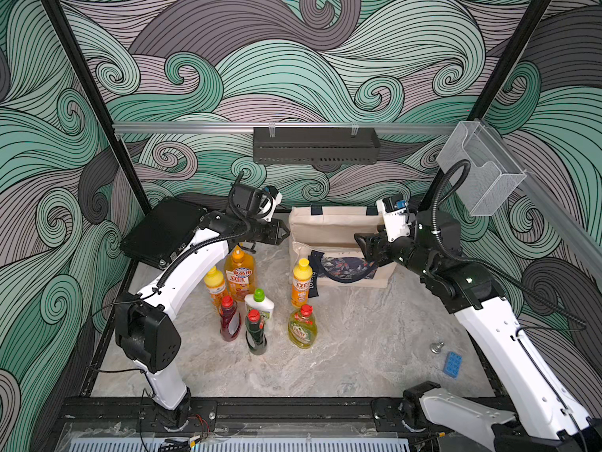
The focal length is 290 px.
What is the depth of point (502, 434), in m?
0.440
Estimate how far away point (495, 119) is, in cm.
87.3
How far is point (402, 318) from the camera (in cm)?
93.0
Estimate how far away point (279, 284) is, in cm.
101.0
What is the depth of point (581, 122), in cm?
63.4
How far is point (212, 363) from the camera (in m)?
0.840
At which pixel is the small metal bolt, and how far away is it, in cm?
(436, 348), 84.8 cm
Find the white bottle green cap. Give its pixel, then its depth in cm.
(258, 301), 78.3 cm
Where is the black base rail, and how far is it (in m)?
(207, 416), 0.744 m
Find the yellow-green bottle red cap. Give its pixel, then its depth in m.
(303, 329), 0.791 m
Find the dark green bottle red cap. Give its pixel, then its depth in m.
(257, 342), 0.773 m
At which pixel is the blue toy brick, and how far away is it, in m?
(452, 366), 0.816 m
